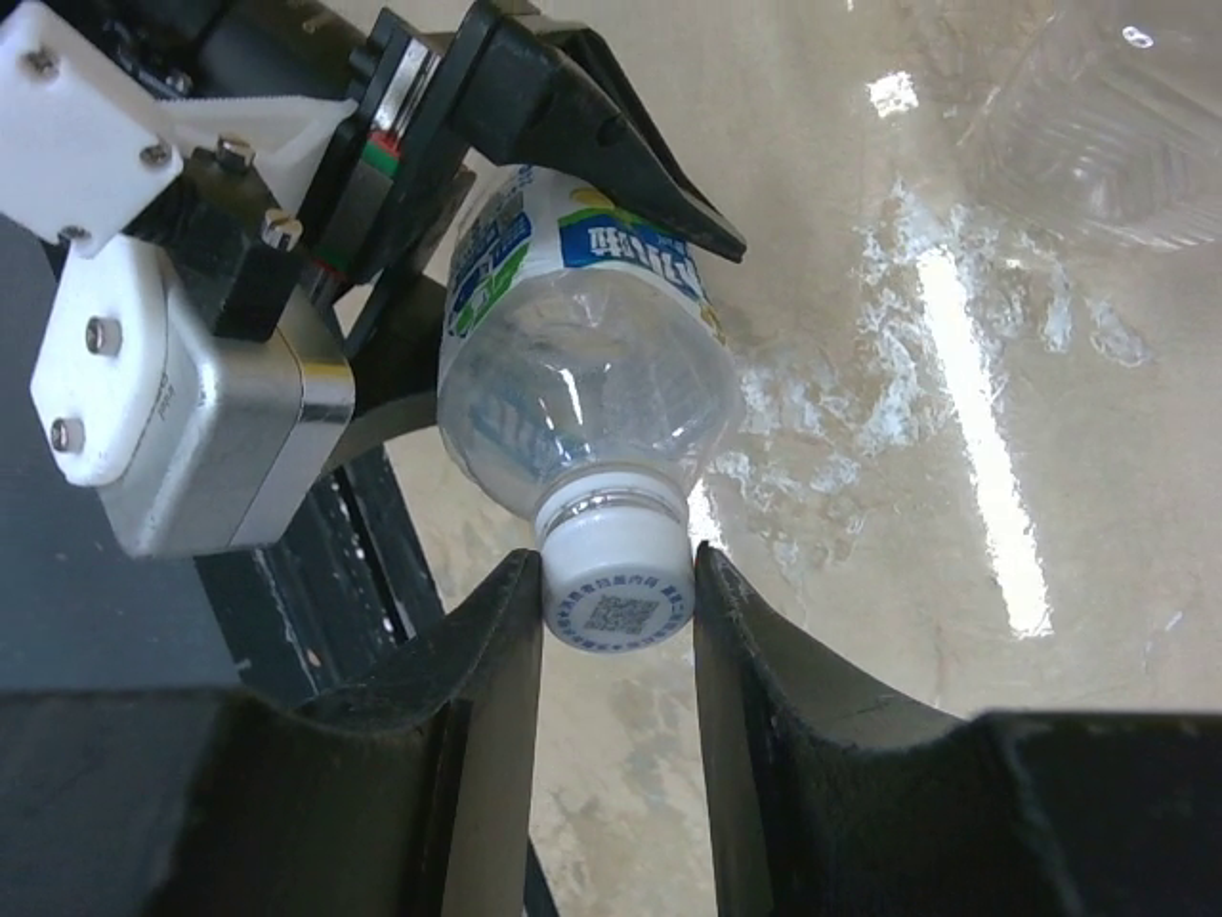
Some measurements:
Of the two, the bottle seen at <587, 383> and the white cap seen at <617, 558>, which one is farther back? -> The more distant is the bottle.
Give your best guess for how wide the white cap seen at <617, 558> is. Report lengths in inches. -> 1.0 inches
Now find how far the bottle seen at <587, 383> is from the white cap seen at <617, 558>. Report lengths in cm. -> approx 4.5 centimeters
